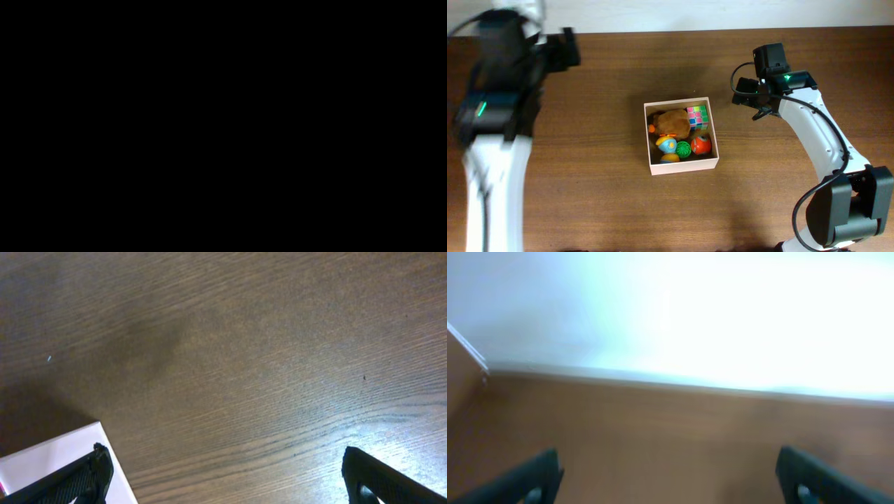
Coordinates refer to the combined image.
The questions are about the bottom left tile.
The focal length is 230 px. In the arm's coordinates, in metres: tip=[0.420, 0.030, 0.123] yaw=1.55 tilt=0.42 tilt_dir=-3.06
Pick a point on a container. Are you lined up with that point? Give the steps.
Container: pixel (56, 455)
Going straight down, the gripper lands at: (227, 410)
Gap right in the image ~ -0.174 m
Gap up in the image ~ -0.048 m
Image right, in the arm's axes = (cos(yaw), sin(yaw)) = (cos(1.55), sin(1.55)) = (0.021, 1.000)
Image up, in the arm's axes = (-sin(yaw), cos(yaw)) = (-1.000, 0.021)
Move = gap right * image right + gap up * image up = -0.174 * (0.021, 1.000) + (-0.048) * (-1.000, 0.021) = (0.044, -0.175) m
Goal = tip + move = (0.420, 0.030) + (0.044, -0.175) = (0.464, -0.145) m
Length of the move = sqrt(0.044**2 + (-0.175)**2) = 0.180 m
Lined up (within 0.02 m)? 0.180 >= 0.02, so no
